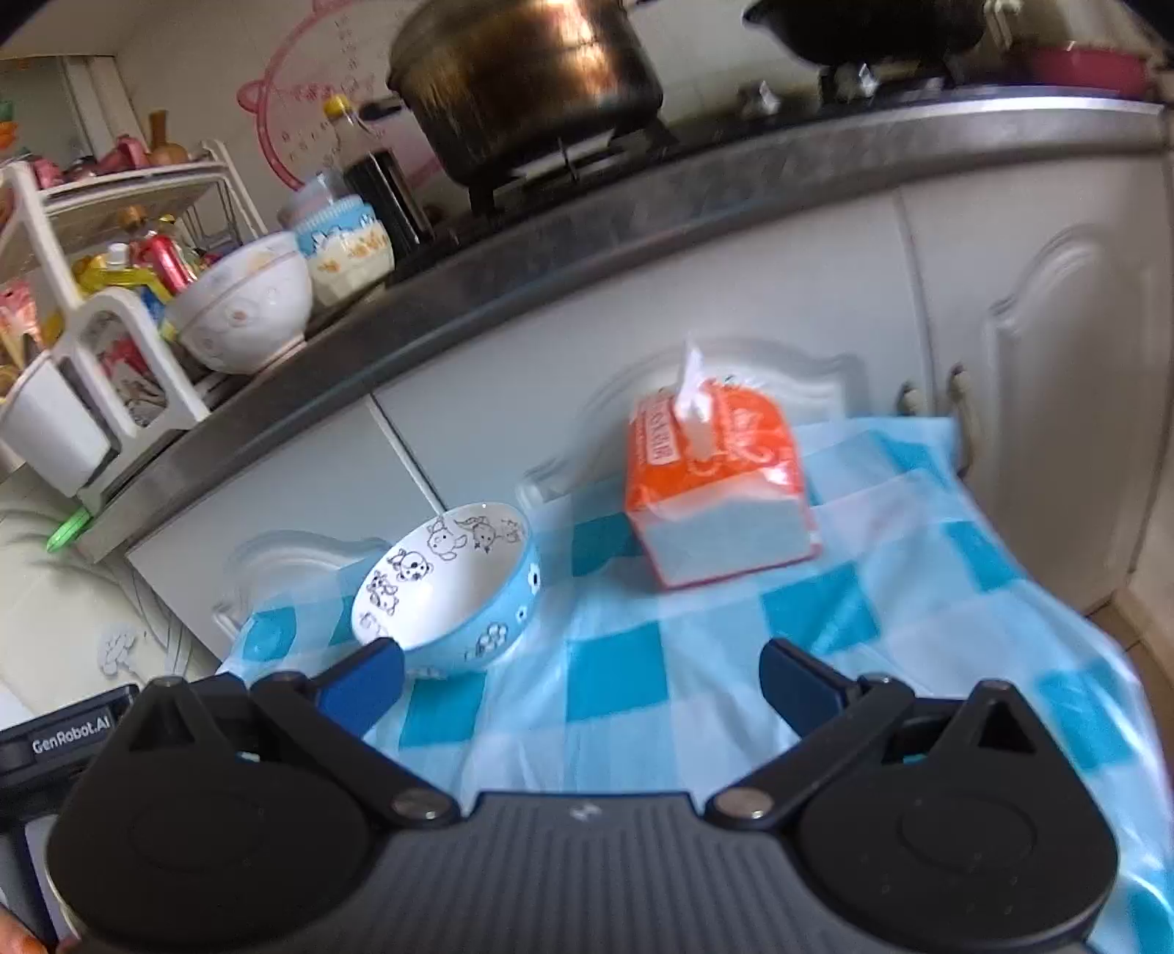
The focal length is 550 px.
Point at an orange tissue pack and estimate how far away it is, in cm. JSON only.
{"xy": [715, 498], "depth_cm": 25.2}
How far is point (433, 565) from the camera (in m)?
0.34
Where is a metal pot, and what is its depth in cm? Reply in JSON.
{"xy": [503, 84], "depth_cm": 34.9}
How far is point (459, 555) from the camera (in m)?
0.34
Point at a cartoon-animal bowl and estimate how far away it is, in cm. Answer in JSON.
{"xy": [454, 591], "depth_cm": 34.2}
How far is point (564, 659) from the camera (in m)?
0.28
